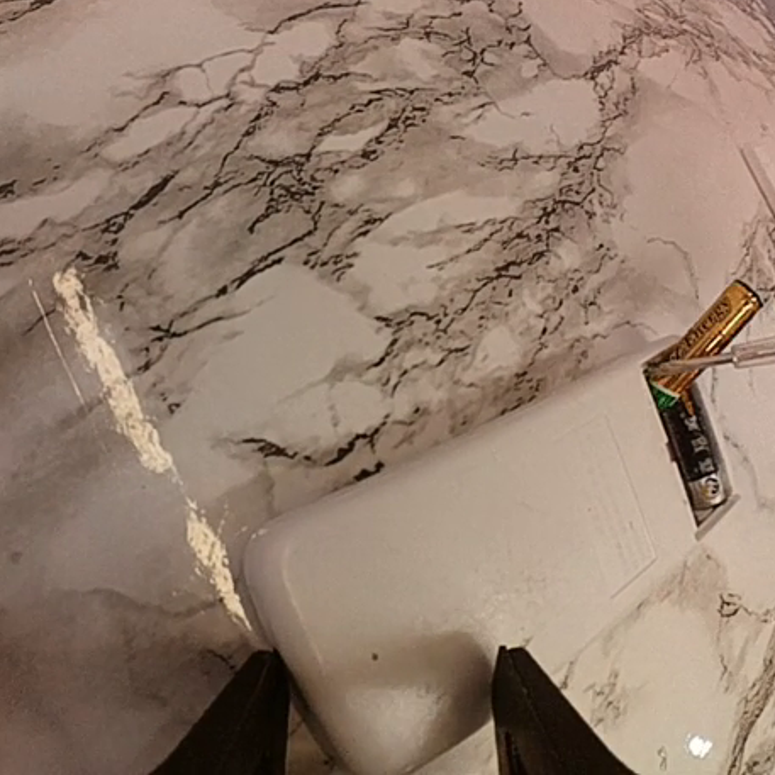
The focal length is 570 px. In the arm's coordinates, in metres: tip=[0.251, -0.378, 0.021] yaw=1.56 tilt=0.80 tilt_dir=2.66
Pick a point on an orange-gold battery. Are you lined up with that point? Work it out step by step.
Orange-gold battery: pixel (736, 307)
Spot straight below the gripper: (389, 677)
Offset right in the picture ~ 0.085 m
Offset up in the picture ~ 0.075 m
Picture right, in the arm's axes = (cos(yaw), sin(yaw)) = (cos(1.56), sin(1.56)) = (0.011, 1.000)
Picture up, in the arm's axes = (-sin(yaw), cos(yaw)) = (-1.000, 0.011)
Move = offset right * picture right + offset up * picture up = 0.085 * (0.011, 1.000) + 0.075 * (-1.000, 0.011) = (-0.074, 0.086) m
Goal = tip + move = (0.251, -0.378) + (-0.074, 0.086) = (0.177, -0.292) m
Length of the move = sqrt((-0.074)**2 + 0.086**2) = 0.113 m
Lined up (within 0.02 m)? 0.113 >= 0.02, so no
